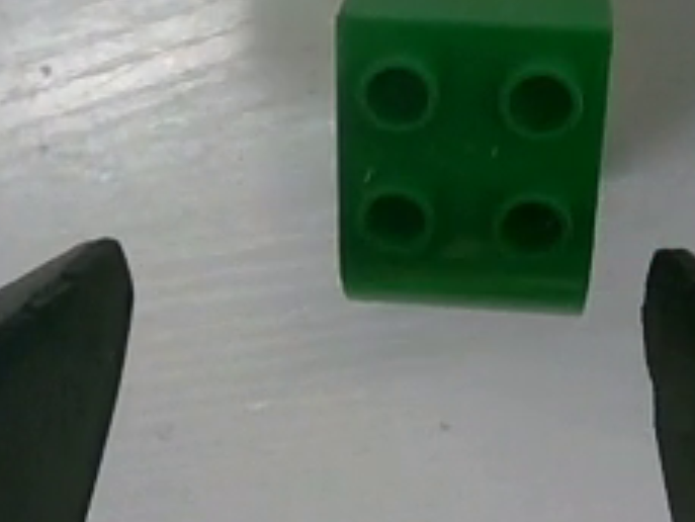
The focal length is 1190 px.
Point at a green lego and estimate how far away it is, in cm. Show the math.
Pixel: (471, 31)
Opposite edges: (339, 107), (605, 123)
Apparent size = √((605 - 339)² + (123 - 107)²) = 266 px
True size ≈ 3.1 cm
Distance from the camera = focal length × true size / apparent size = 1190 × 3.1 / 266 = 13.9 cm
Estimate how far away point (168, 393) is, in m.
0.209
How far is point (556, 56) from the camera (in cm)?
13.6
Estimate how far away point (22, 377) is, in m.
0.114
